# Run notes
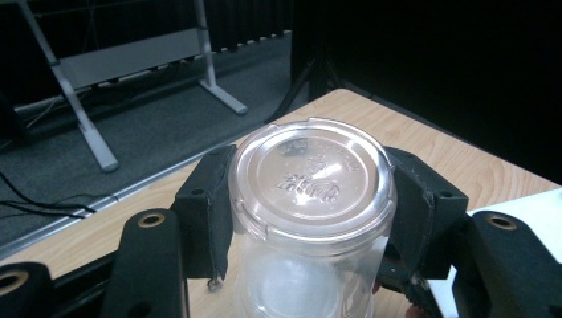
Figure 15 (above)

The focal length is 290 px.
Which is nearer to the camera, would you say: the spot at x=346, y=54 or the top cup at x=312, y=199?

The top cup at x=312, y=199

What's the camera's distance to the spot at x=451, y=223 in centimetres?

Roughly 7.3 cm

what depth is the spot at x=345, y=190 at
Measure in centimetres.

Roughly 9.0 cm

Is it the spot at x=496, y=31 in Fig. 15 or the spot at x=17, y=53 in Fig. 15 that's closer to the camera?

The spot at x=496, y=31 in Fig. 15

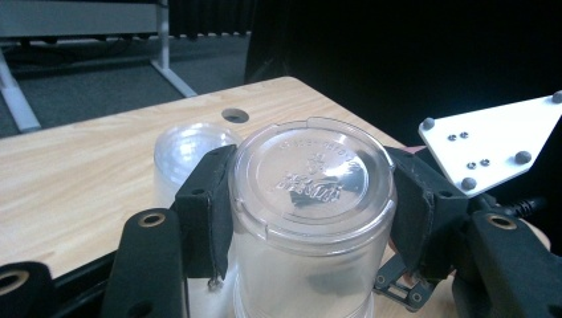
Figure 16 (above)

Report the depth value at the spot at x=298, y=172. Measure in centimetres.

Roughly 9.6 cm

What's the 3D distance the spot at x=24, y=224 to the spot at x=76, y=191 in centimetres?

Roughly 5.5 cm

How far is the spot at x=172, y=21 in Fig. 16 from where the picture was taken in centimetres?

Roughly 212.9 cm

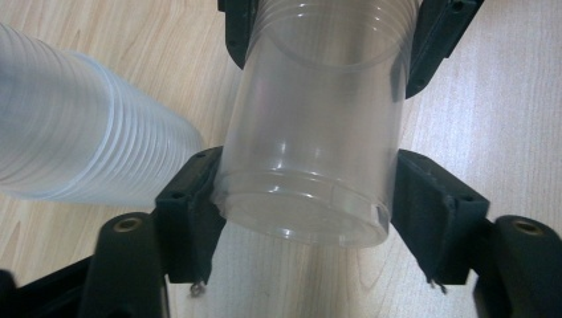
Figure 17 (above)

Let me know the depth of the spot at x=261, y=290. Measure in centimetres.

Roughly 18.4 cm

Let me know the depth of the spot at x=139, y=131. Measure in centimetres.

Roughly 14.5 cm

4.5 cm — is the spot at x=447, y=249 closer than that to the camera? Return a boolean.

False

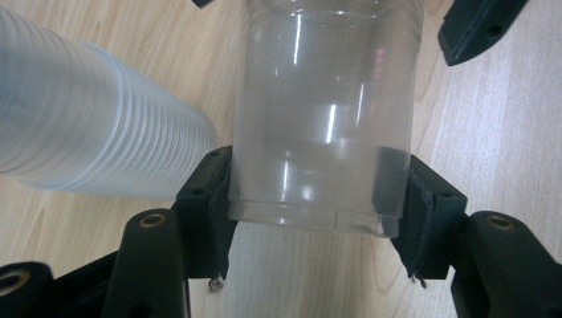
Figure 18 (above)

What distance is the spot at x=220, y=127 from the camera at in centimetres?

Roughly 21.1 cm

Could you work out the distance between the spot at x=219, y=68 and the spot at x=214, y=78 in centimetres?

Roughly 0.9 cm

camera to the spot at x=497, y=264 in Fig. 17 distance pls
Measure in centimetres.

Roughly 6.0 cm

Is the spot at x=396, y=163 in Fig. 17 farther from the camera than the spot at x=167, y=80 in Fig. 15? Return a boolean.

False

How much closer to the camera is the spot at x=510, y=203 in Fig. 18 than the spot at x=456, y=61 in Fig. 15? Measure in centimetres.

78.9 cm

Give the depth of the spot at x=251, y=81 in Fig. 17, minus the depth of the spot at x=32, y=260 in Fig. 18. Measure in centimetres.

-15.8 cm

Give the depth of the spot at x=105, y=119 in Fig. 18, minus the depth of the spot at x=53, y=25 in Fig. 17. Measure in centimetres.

-15.4 cm

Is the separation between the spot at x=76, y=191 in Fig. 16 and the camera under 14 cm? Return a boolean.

False

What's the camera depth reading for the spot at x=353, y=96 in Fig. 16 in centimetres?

Roughly 120.3 cm

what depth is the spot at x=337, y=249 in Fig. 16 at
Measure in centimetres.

Roughly 8.0 cm

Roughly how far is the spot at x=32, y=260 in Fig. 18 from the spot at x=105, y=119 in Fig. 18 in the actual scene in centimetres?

Roughly 20.4 cm

